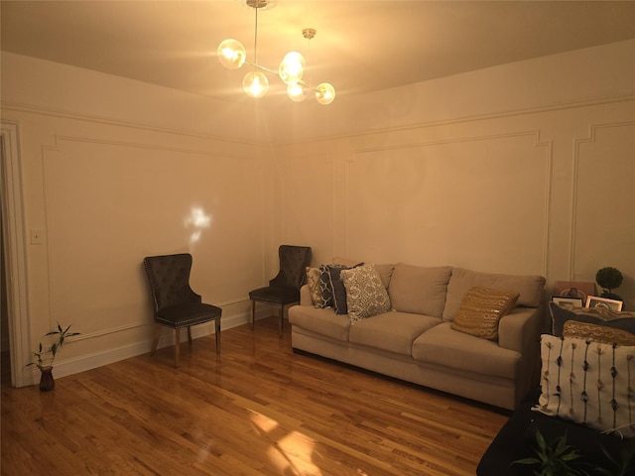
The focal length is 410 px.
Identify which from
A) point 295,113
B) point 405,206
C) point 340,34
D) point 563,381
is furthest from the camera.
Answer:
point 295,113

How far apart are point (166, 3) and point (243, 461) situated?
2777 millimetres

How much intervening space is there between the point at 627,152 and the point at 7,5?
4407 mm

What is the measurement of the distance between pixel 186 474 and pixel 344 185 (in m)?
3.32

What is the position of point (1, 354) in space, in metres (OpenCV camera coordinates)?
(-3.19, 1.18, 4.18)

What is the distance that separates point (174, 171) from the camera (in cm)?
441

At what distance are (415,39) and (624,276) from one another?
2.44m

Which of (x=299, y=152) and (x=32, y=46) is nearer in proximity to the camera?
(x=32, y=46)

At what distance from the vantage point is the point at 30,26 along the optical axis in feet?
9.21

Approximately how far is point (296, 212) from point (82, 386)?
2968mm

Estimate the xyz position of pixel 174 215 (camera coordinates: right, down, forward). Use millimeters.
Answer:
(-1535, -239, 4430)

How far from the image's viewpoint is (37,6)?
8.31 feet

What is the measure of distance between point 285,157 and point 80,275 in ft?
9.01

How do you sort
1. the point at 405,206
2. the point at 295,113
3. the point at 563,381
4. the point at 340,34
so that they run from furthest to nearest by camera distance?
the point at 295,113 > the point at 405,206 > the point at 340,34 > the point at 563,381

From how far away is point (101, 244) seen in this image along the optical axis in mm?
3857

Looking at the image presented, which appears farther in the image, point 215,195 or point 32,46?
point 215,195

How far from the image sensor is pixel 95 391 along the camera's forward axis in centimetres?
336

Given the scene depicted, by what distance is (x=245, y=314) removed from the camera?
5.29 m

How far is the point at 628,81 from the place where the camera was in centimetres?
316

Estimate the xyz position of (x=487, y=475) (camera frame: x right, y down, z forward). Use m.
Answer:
(0.71, 0.99, 1.72)

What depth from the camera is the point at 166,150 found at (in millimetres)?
4332

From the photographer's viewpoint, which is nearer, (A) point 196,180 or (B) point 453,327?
(B) point 453,327

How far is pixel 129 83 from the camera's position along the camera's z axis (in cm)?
398
